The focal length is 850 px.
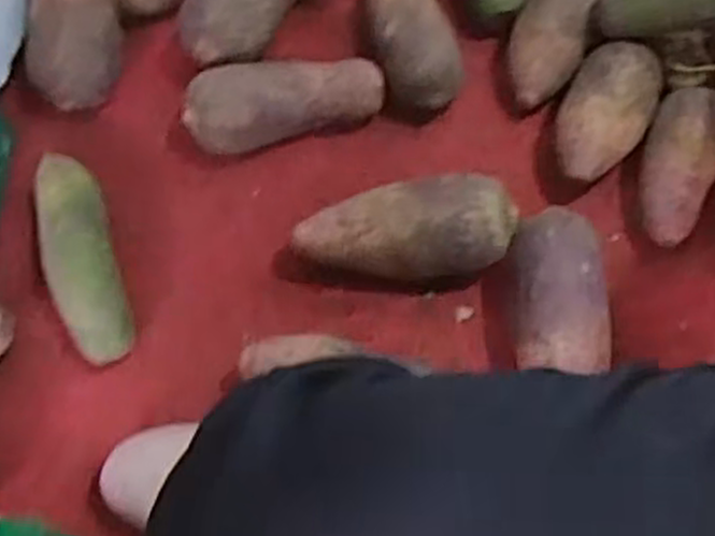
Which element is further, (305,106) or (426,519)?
(305,106)

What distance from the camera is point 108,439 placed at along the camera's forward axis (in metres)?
0.645

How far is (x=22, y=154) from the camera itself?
0.748 meters

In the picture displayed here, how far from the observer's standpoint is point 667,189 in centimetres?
67.8

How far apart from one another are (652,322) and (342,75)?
1.089ft

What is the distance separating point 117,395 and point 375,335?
203 millimetres

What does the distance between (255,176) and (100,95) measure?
0.153 m

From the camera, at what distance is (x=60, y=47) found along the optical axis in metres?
0.737

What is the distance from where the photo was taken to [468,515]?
22.2 centimetres

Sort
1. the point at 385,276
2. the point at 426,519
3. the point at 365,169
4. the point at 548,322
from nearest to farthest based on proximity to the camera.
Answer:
the point at 426,519 → the point at 548,322 → the point at 385,276 → the point at 365,169

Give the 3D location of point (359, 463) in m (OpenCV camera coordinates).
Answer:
(0.001, 0.053, 0.231)

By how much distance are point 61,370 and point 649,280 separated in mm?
473

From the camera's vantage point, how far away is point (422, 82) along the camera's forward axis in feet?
2.431

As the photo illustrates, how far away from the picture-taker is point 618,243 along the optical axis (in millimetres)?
711

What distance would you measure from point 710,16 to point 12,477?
63.4 cm

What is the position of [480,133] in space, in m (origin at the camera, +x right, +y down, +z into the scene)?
(0.109, -0.120, 0.755)

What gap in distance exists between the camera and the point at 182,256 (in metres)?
0.726

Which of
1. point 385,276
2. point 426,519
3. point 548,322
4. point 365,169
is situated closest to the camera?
point 426,519

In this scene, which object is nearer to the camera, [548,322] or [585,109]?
[548,322]

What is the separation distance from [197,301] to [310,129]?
0.174 m

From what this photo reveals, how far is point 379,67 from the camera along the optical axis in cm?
73.5

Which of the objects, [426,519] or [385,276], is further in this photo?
[385,276]

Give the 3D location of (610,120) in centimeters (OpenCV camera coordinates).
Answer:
(20.8, -12.1, 69.2)
